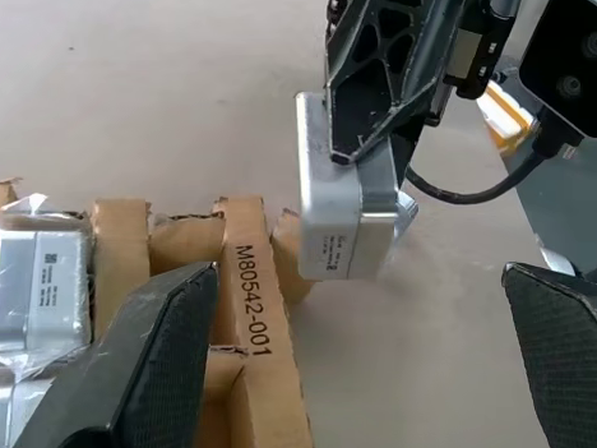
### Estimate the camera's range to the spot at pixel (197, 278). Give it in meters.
0.093 meters.

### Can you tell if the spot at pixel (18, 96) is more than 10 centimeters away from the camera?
Yes.

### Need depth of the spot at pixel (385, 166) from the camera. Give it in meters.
0.124 meters.

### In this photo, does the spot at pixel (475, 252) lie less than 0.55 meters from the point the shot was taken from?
Yes.

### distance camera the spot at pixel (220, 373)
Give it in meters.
0.156 meters.

